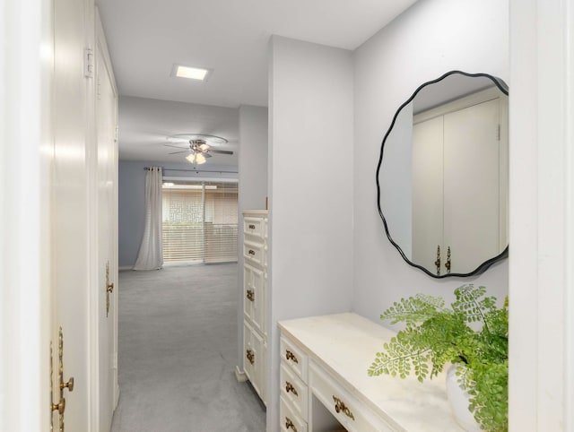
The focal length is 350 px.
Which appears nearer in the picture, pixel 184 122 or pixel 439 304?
pixel 439 304

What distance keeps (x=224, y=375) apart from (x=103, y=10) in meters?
2.81

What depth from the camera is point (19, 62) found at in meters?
0.35

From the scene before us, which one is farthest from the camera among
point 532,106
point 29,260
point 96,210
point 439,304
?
point 96,210

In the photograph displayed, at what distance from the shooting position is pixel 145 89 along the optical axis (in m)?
2.84

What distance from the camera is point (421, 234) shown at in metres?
1.66

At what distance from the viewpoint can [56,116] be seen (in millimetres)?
941

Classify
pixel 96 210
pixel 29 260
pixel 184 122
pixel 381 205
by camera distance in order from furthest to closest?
pixel 184 122 → pixel 381 205 → pixel 96 210 → pixel 29 260

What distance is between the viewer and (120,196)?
8.22 m

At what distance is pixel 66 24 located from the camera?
3.64ft

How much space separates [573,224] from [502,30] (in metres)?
1.05

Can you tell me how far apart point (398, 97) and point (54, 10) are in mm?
1502

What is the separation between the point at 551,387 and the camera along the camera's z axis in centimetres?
62

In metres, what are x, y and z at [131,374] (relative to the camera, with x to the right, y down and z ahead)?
(-1.38, 1.40, 3.06)

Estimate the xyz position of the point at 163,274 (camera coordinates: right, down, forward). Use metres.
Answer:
(-2.75, 1.31, 7.70)

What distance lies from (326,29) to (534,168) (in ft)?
5.24

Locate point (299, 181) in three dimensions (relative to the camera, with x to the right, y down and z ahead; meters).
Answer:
(0.07, -0.20, 2.03)

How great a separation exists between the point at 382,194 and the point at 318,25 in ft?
3.24

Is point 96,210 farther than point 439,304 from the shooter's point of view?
Yes

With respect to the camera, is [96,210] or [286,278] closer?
[96,210]

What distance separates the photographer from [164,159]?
805 cm

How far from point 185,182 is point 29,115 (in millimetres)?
8818

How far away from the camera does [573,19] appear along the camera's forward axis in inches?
23.4
